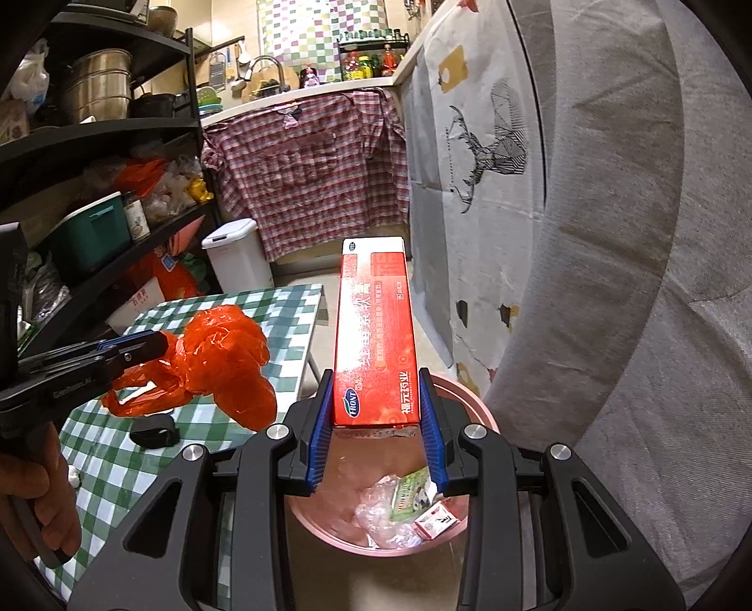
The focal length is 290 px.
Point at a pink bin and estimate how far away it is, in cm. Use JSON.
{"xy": [403, 461], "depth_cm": 47.2}
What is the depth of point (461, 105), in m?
0.339
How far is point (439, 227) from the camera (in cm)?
63.0
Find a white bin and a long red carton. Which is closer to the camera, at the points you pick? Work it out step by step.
White bin: at (233, 246), depth ≈ 93.4 cm
Long red carton: at (374, 359), depth ≈ 11.5 cm
Compare the depths: 11.5 < 93.4
Answer: long red carton
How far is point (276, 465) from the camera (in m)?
0.066
